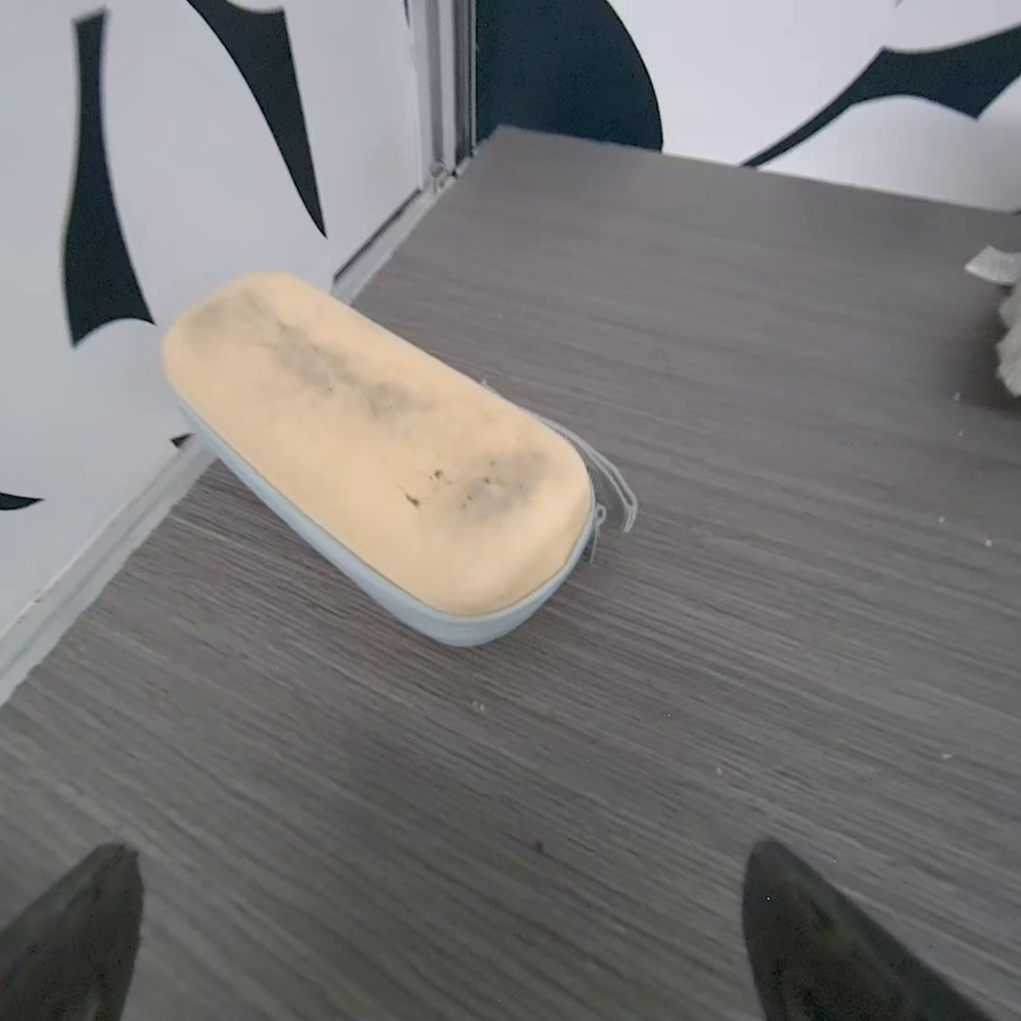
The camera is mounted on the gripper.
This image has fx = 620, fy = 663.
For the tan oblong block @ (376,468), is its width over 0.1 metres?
Nope
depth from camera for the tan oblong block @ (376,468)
19.9 centimetres, roughly.
